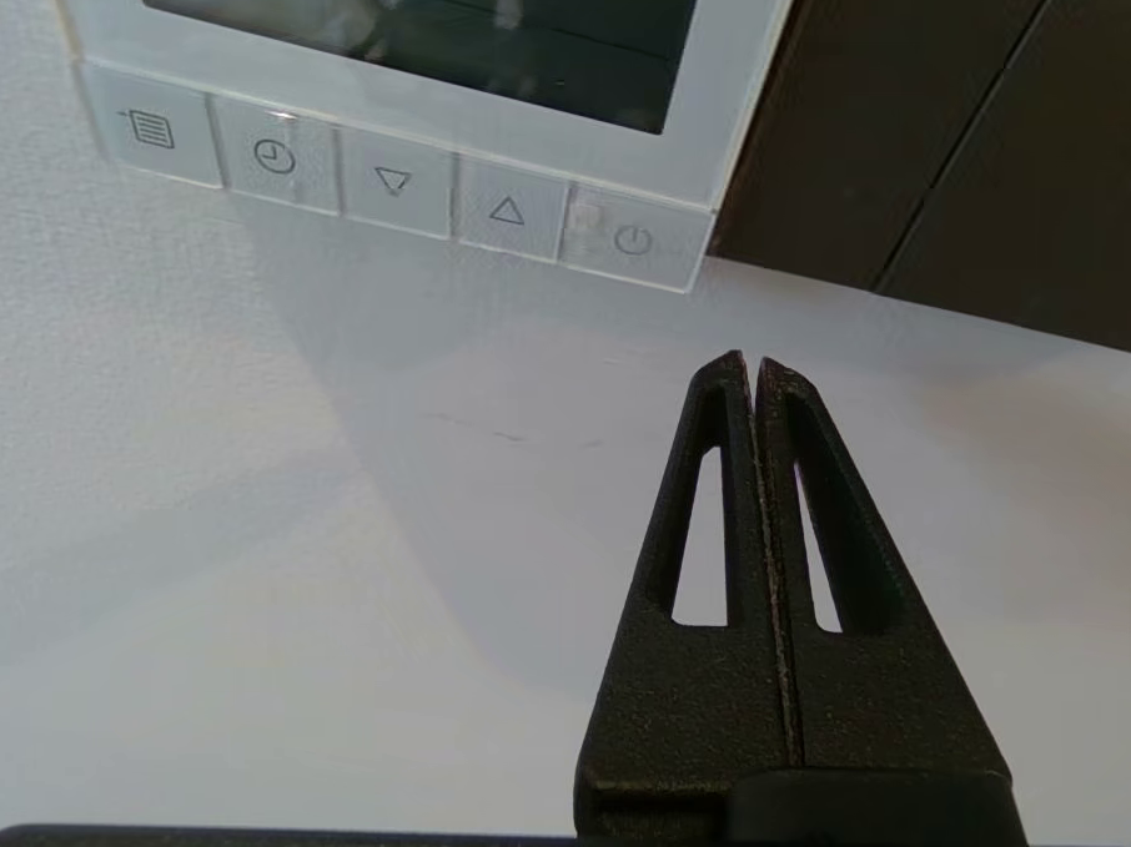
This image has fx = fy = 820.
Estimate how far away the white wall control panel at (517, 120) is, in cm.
10.9
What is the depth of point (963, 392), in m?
0.165
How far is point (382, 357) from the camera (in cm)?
16.0
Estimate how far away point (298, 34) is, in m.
0.098
